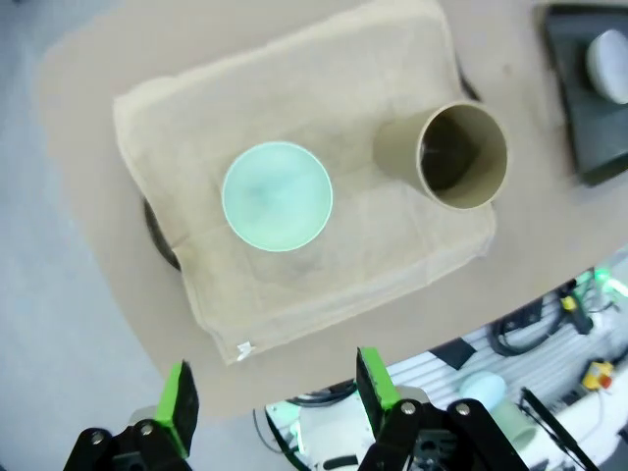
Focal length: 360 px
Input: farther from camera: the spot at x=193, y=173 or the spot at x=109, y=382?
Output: The spot at x=109, y=382
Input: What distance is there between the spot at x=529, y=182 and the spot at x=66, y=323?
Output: Approx. 68.5 inches
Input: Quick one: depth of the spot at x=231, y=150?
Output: Approx. 15.4 inches
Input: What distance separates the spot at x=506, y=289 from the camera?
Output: Approx. 19.0 inches
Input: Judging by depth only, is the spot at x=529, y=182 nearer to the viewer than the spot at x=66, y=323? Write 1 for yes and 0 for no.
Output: 1
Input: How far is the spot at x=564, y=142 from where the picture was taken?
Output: Approx. 16.5 inches
